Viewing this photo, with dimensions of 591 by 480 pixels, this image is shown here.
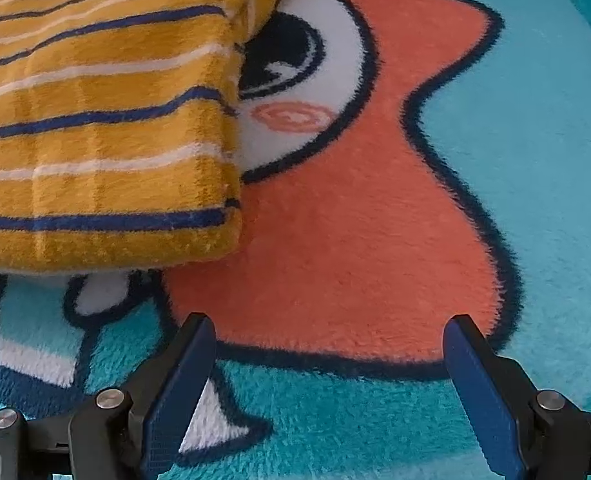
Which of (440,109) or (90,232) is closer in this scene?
(90,232)

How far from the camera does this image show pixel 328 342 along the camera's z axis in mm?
146

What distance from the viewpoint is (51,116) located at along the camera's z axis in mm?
133

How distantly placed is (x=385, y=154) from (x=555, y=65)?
137 mm

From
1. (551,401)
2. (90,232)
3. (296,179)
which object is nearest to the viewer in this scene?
(551,401)

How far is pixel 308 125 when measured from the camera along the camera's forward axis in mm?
185

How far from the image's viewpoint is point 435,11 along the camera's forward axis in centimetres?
21.2

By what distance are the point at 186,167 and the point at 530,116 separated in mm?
175

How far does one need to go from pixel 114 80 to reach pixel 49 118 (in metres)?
0.033

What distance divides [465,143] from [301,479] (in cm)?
16.4

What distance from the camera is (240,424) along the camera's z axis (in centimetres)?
13.7

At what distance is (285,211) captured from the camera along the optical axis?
168mm

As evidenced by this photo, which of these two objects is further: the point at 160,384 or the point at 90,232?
the point at 90,232

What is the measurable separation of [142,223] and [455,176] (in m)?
0.133

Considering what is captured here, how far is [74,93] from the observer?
13.2 centimetres

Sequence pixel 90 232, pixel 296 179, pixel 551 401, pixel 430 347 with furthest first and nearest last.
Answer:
pixel 296 179 > pixel 430 347 > pixel 90 232 > pixel 551 401

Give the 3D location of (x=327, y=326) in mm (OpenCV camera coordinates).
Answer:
(12, 33, 149)

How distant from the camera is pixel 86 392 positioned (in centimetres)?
14.3

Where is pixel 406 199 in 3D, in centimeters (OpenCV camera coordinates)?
(4.8, -1.7, 16.6)

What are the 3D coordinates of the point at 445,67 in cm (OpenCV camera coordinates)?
(8.2, -9.6, 19.4)

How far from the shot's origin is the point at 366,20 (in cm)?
21.3

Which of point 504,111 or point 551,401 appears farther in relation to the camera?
point 504,111

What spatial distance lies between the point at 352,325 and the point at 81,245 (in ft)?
0.339
